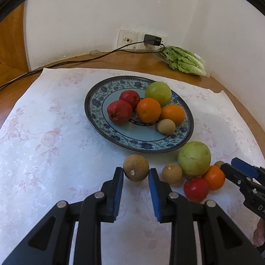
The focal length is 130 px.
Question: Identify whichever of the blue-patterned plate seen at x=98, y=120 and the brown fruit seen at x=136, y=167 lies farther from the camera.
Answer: the blue-patterned plate

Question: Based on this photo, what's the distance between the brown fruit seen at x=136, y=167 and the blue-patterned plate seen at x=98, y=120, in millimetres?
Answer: 85 mm

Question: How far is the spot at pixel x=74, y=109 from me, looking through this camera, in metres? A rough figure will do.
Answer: 0.18 m

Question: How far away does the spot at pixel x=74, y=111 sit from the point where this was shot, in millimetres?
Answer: 180 mm

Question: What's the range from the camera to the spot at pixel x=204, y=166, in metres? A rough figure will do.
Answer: 0.12 m

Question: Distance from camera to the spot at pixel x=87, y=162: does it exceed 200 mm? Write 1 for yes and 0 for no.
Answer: 0

